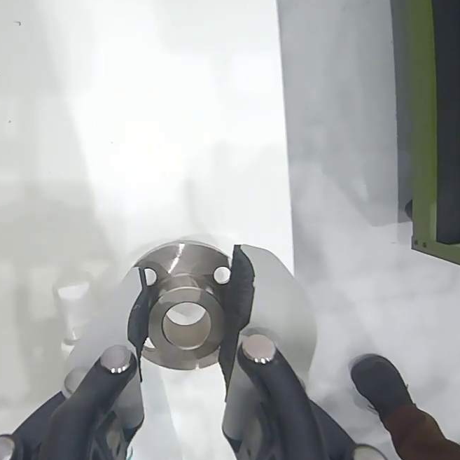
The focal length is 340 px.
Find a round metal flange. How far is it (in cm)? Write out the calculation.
Location: (186, 336)
Opposite edges: (174, 368), (184, 241)
Size in pixels = √((184 - 174)² + (368 - 241)²) = 127 px
True size ≈ 5.0 cm
Distance from the camera = focal length · true size / size in pixels = 340 · 5.0 / 127 = 13.4 cm
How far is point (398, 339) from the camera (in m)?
0.843
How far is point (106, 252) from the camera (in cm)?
16.7
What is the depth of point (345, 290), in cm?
81.4
